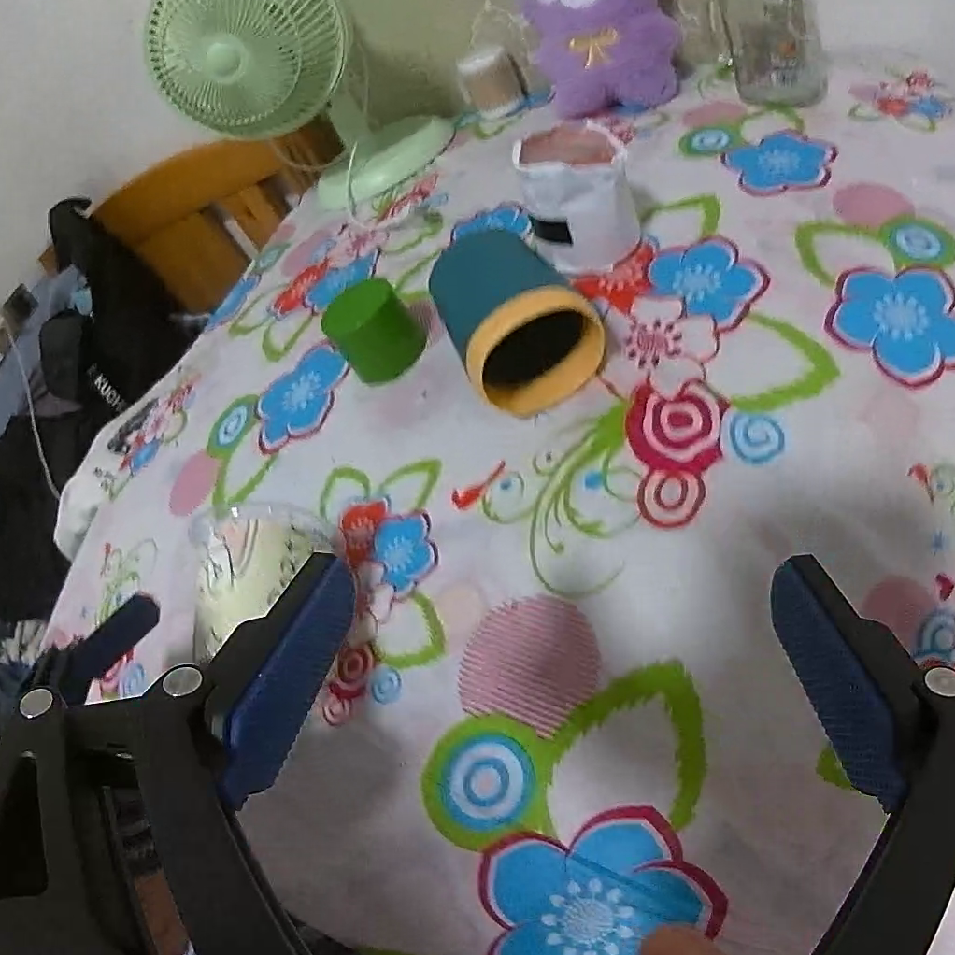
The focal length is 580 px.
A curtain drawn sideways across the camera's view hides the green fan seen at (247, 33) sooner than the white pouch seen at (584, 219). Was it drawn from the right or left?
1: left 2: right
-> 1
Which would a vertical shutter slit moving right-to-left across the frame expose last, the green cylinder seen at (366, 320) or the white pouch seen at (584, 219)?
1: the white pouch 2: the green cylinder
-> 2
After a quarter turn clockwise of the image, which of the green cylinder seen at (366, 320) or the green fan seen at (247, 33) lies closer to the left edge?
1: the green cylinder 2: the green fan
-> 1
